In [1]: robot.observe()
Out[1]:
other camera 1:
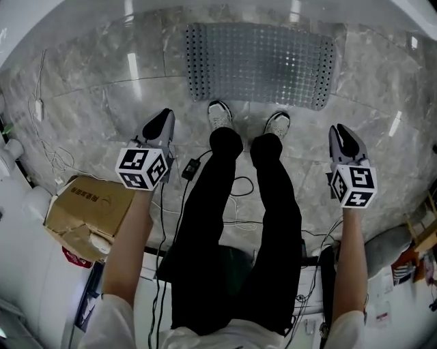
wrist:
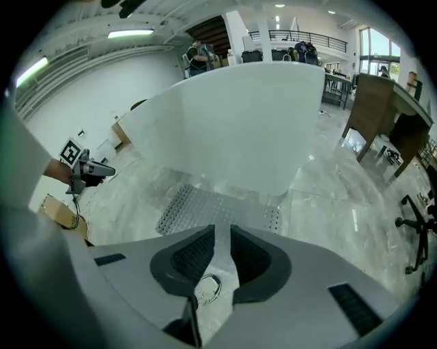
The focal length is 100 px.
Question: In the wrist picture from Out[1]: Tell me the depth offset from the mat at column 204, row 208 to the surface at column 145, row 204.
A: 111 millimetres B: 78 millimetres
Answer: A

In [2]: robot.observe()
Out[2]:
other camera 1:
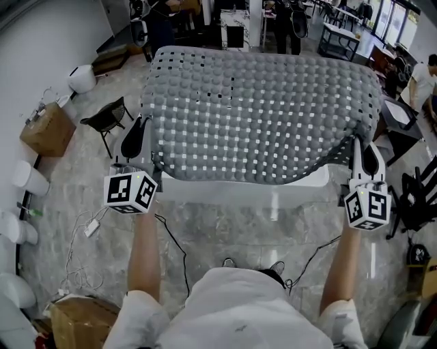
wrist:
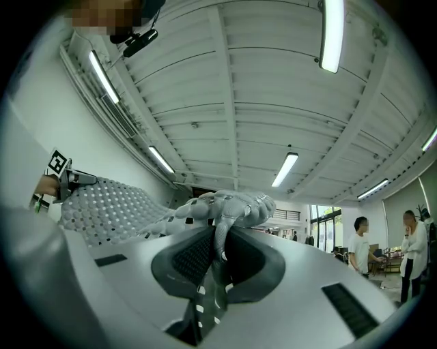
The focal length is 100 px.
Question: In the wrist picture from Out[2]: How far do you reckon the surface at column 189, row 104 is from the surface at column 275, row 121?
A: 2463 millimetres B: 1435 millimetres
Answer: B

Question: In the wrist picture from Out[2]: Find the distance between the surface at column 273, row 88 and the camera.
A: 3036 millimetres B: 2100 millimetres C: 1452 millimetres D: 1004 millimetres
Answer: D

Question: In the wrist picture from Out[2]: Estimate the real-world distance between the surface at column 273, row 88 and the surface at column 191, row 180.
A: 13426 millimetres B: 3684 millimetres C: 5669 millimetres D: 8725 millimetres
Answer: B

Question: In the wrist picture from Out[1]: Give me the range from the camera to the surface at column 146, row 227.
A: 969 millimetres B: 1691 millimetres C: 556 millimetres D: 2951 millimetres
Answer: C

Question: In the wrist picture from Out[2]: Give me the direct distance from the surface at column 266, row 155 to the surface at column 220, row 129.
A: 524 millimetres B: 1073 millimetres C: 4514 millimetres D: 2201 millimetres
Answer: B

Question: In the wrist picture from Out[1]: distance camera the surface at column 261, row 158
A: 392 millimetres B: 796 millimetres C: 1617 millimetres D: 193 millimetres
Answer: A

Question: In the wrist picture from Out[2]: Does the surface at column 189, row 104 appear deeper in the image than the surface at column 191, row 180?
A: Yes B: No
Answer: B

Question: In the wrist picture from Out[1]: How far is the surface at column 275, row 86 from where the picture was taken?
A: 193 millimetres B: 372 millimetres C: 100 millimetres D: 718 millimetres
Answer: A

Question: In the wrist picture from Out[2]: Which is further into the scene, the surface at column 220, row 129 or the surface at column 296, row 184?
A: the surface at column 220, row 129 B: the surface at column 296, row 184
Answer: B

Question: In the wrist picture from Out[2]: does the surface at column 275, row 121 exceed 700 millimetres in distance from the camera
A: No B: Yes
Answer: B

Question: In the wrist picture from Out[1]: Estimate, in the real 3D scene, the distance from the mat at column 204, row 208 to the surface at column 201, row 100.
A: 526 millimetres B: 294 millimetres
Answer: A

